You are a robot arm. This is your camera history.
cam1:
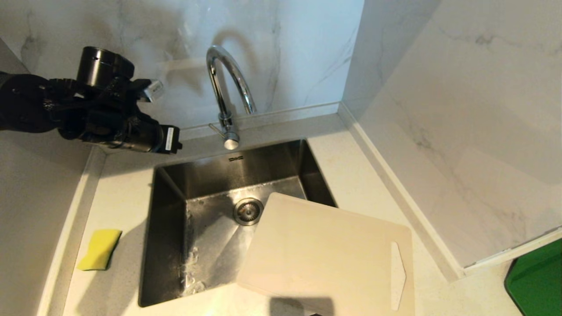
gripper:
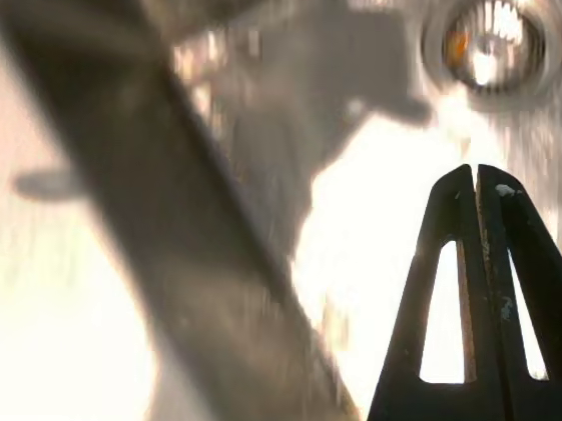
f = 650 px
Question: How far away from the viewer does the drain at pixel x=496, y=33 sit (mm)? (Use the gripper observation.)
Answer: 480 mm.

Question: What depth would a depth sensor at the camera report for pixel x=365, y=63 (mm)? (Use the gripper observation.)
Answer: 492 mm.

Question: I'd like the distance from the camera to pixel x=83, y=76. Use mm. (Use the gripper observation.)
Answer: 383 mm.

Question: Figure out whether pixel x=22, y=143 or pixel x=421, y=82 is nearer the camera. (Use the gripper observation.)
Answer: Pixel x=22, y=143.

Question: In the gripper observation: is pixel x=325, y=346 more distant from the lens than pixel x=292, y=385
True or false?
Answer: True.

